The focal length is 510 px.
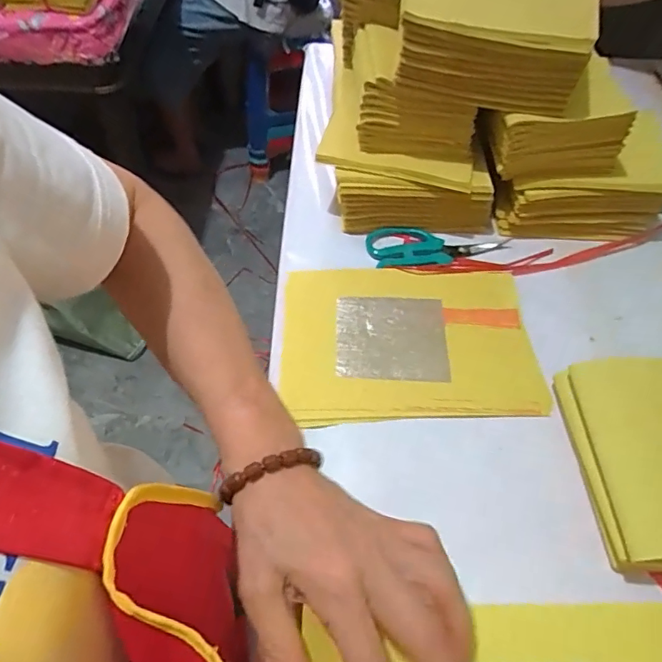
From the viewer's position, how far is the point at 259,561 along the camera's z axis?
237mm

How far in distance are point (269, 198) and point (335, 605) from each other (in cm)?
189.0

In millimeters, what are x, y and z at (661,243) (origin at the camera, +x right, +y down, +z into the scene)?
(377, -100, 585)

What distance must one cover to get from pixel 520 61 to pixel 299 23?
1.326 metres

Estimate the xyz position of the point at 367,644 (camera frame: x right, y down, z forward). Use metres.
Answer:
(0.015, 0.132, 0.218)

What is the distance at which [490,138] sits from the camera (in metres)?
0.505

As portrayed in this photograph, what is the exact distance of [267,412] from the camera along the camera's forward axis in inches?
11.19

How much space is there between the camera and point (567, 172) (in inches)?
20.82

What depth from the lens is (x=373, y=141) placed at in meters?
0.534

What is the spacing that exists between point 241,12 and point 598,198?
1.332 metres

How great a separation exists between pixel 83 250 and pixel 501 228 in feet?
1.525

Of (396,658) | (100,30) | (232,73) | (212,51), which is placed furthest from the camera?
(232,73)

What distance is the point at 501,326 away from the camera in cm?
50.0

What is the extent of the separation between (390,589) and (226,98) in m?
1.944

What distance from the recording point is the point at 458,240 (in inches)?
22.39

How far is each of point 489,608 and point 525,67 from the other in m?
0.420

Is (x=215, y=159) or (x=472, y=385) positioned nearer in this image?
(x=472, y=385)

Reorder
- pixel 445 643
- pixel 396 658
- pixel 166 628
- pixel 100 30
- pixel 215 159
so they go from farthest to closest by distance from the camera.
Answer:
pixel 215 159 > pixel 100 30 > pixel 396 658 > pixel 445 643 > pixel 166 628

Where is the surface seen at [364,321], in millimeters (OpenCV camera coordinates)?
(32, -10, 494)

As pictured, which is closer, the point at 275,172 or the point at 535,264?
the point at 535,264

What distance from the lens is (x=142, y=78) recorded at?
5.806 ft

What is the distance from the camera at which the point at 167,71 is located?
1718mm

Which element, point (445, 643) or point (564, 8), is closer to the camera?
point (445, 643)
